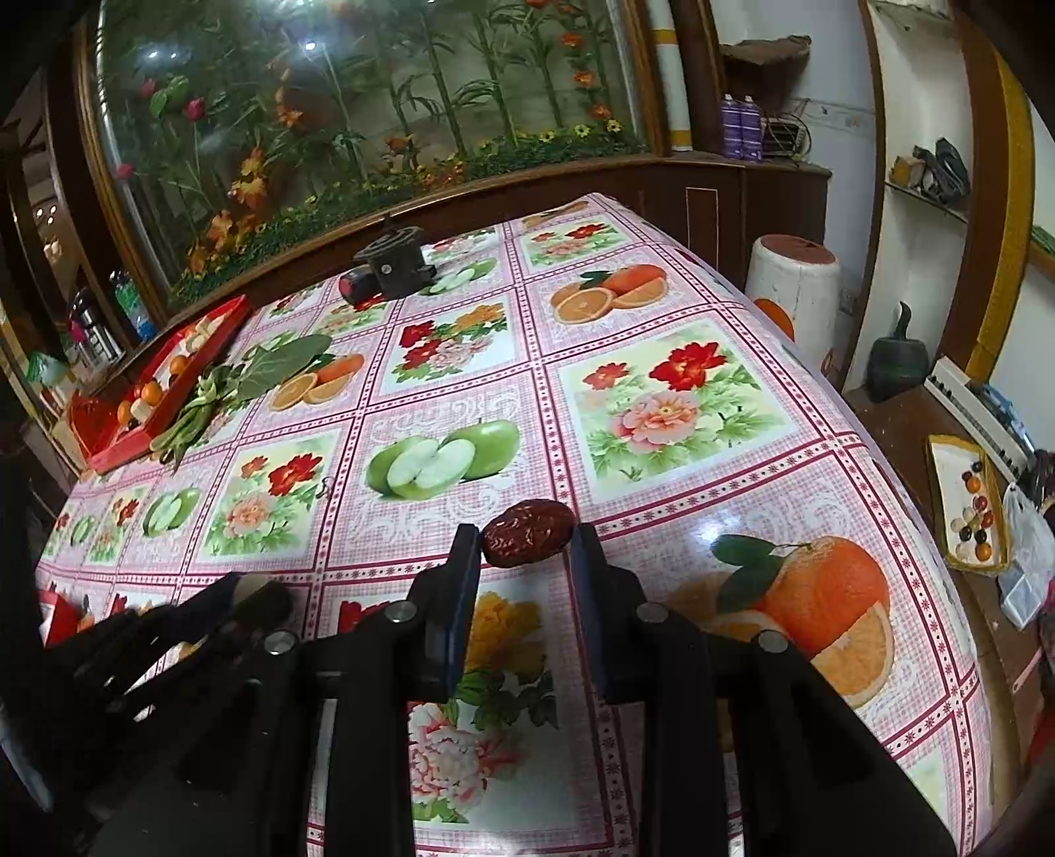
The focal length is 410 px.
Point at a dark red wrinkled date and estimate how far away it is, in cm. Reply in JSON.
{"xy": [526, 532], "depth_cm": 11.4}
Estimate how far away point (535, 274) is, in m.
0.32
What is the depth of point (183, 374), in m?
0.32
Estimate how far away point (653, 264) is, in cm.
26.7
